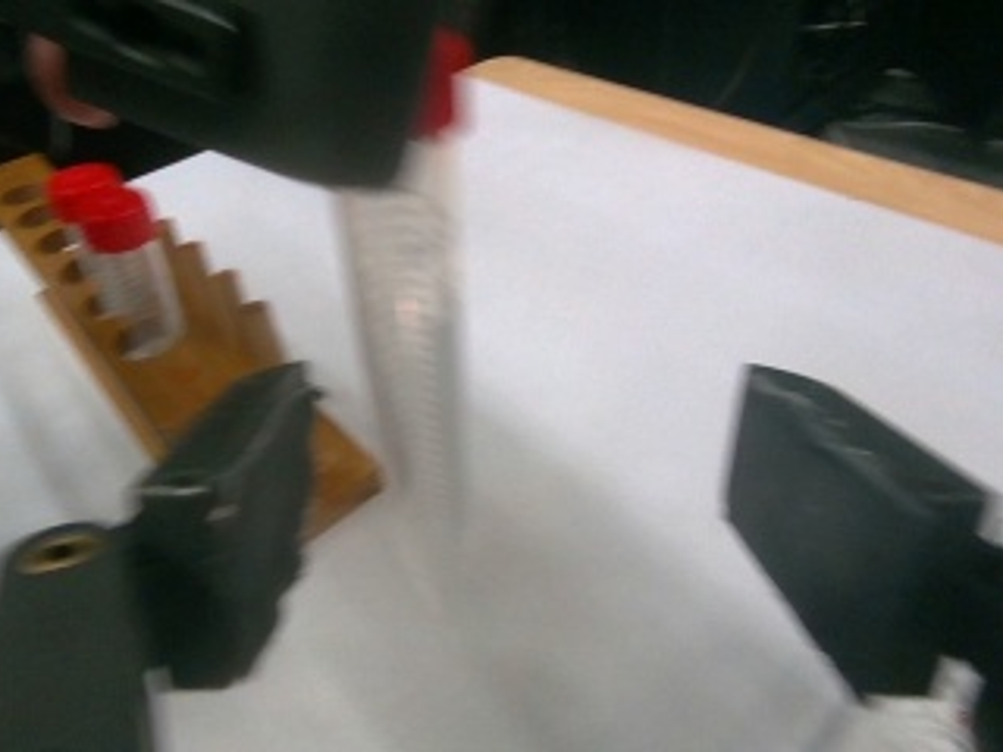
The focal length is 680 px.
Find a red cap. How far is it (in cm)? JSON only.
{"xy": [114, 211], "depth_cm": 19.2}
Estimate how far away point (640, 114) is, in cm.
54.1
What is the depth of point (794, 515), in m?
0.083
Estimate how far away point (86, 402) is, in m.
0.331
